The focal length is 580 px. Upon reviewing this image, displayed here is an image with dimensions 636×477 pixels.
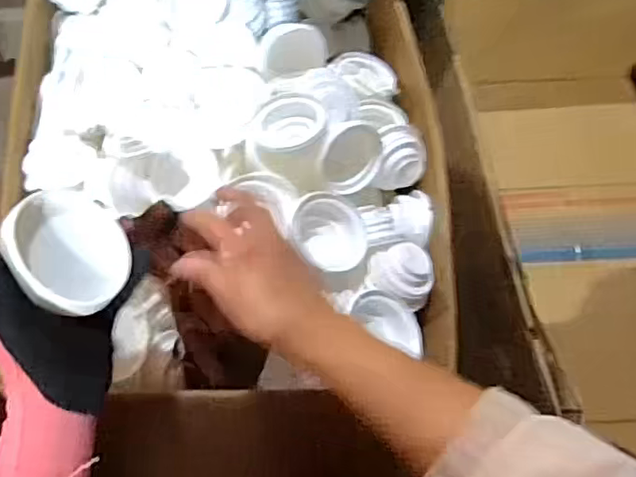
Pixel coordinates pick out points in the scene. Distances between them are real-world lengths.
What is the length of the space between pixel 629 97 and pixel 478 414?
1008 mm

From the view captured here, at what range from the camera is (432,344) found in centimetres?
61.0

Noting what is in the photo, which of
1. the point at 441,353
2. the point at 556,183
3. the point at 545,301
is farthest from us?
the point at 556,183

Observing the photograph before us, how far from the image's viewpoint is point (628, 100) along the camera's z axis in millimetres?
1194

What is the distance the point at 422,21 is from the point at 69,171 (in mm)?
516

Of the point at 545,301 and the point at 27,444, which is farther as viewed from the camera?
the point at 545,301

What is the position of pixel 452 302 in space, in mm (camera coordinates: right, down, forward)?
(124, 60, 602)

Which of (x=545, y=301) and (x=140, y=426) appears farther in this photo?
(x=545, y=301)

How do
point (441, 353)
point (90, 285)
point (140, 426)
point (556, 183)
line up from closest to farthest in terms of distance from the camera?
point (90, 285) < point (441, 353) < point (140, 426) < point (556, 183)

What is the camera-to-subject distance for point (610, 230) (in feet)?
4.18

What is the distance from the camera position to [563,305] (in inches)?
39.33

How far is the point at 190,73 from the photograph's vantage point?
0.68 metres

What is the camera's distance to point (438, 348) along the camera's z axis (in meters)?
0.60

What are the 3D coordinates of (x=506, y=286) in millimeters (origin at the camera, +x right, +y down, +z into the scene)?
(203, 50, 706)

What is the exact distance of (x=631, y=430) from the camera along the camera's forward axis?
3.811 ft

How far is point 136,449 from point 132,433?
21 mm

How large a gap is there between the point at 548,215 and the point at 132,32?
3.308 feet

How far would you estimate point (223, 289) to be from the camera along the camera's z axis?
419 millimetres

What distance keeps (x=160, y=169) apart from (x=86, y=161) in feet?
0.27

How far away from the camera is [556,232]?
1.36 meters

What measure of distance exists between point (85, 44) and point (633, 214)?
3.463ft

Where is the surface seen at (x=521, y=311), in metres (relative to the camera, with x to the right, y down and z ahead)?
(0.212, 0.076, 0.692)

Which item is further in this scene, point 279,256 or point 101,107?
point 101,107
